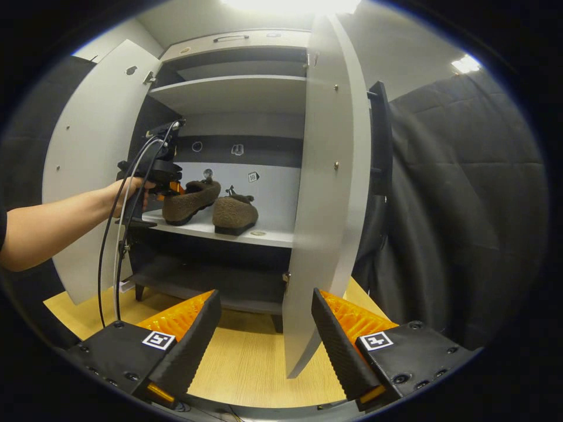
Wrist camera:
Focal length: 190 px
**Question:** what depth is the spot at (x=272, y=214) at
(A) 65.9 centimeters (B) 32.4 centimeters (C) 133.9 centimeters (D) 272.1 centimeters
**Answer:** A

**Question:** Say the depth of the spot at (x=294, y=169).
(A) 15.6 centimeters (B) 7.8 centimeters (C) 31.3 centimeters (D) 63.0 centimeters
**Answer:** D

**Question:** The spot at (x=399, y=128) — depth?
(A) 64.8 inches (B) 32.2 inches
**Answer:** B

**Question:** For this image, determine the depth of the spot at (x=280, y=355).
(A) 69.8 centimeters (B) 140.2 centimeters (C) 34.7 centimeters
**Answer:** C

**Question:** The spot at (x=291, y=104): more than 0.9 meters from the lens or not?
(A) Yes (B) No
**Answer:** B

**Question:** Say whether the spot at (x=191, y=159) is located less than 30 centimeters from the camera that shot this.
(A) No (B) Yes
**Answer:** A

